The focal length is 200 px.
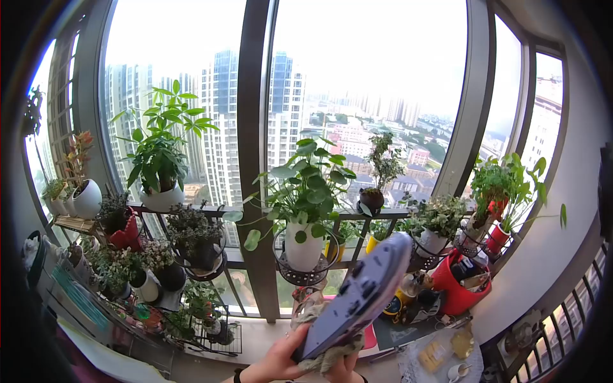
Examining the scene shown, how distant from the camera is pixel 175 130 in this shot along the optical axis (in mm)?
557

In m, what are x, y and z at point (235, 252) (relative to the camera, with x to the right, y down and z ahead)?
(-0.345, 0.262, 0.790)

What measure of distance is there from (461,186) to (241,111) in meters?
0.94

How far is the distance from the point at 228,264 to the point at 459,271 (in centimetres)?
122.1

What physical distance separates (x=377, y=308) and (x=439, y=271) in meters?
1.11

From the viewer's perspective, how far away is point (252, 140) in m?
0.53

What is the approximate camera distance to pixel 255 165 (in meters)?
0.57

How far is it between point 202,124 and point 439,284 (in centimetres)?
137.5

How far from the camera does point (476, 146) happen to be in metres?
0.64

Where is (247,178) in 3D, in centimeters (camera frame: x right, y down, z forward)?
(-20.2, -4.2, 57.9)

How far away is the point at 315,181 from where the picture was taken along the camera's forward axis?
40.1 centimetres

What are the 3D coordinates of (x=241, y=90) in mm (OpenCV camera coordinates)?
(-191, -273, 448)

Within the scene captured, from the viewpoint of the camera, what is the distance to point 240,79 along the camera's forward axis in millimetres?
434

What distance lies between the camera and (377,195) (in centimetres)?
68.9

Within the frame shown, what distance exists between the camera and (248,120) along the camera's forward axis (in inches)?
19.45

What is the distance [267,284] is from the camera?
912mm
